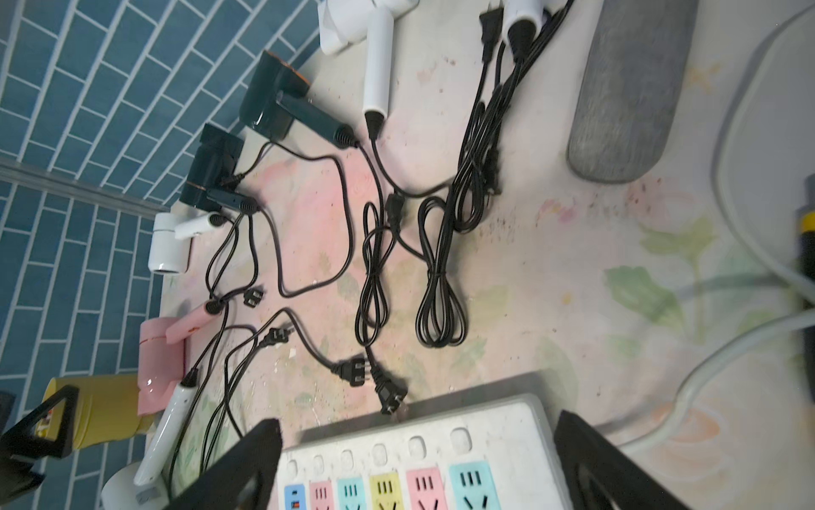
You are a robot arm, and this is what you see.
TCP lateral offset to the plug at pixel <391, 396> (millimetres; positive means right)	-19
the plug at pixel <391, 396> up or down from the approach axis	down
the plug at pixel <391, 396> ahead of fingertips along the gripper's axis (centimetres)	13
